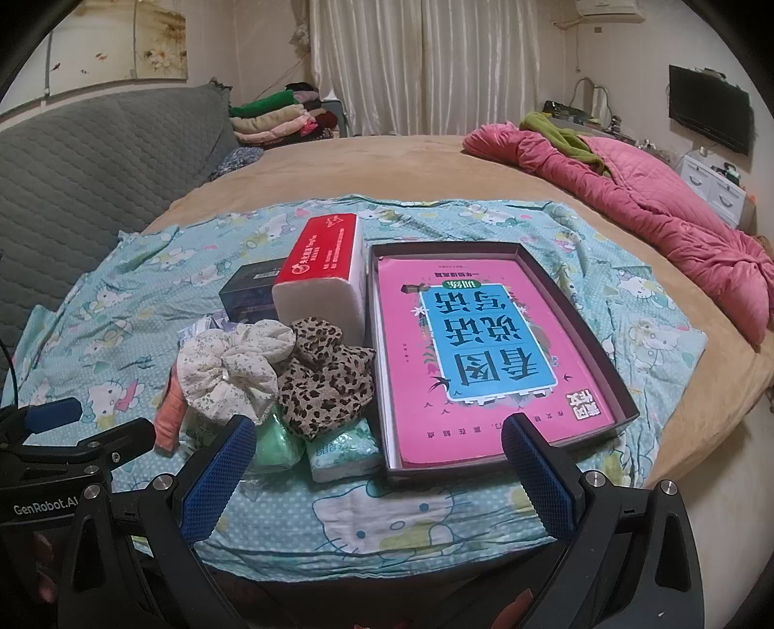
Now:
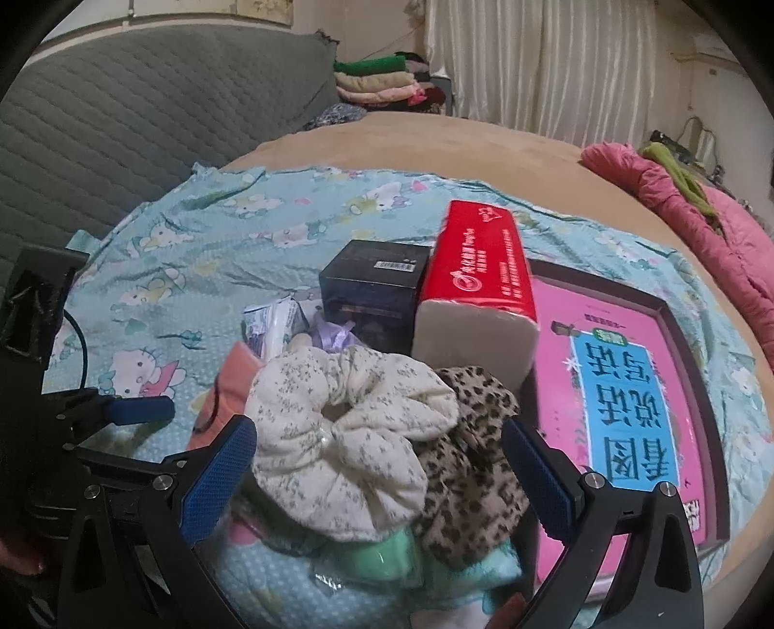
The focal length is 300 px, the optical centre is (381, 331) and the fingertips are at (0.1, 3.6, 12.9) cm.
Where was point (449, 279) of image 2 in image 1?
[290, 270]
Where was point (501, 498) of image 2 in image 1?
[334, 388]
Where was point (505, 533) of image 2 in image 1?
[346, 414]
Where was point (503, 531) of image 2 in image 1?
[344, 413]
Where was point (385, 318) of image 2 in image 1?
[268, 311]
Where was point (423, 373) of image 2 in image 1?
[272, 324]
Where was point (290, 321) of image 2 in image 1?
[207, 328]
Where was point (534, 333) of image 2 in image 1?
[347, 286]
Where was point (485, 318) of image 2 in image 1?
[312, 286]
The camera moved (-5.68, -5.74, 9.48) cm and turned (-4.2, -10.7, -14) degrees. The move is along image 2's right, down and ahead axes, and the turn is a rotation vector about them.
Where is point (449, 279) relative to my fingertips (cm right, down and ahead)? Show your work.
Match in image 1: (290, 270)
Lens distortion: too large to triangulate
Depth ≈ 17.3 cm
Right of the camera = (x - centre x) × depth / focal length = (449 - 381) × 17.3 / 300 = 3.9 cm
Down from the camera = (y - centre y) × depth / focal length = (279 - 331) × 17.3 / 300 = -3.0 cm
Offset = (right, down, depth) - fingertips = (3.9, -3.0, 17.3) - (0.1, 3.6, 12.9) = (3.8, -6.6, 4.4) cm
Between the fingers? no
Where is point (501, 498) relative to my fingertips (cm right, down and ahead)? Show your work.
Match in image 1: (334, 388)
Lens distortion: too large to triangulate
Depth ≈ 11.5 cm
Right of the camera ≈ 5.6 cm
Down from the camera ≈ 7.7 cm
Offset = (right, down, depth) - fingertips = (5.6, 7.7, 11.5) - (0.1, 3.6, 12.9) = (5.5, 4.1, -1.4) cm
Between the fingers? no
